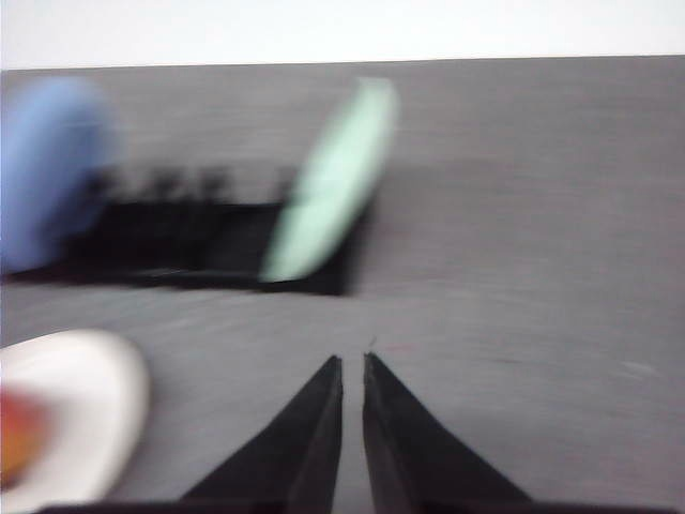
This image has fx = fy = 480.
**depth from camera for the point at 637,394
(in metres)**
Approximately 0.377 metres

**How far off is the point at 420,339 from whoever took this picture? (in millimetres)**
Approximately 432 millimetres

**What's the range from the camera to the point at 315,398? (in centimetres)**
Approximately 8.6 centimetres

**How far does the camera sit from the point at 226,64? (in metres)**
Approximately 0.847 metres

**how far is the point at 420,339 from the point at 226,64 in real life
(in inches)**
Approximately 25.4 inches

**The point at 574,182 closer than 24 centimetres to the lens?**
Nope

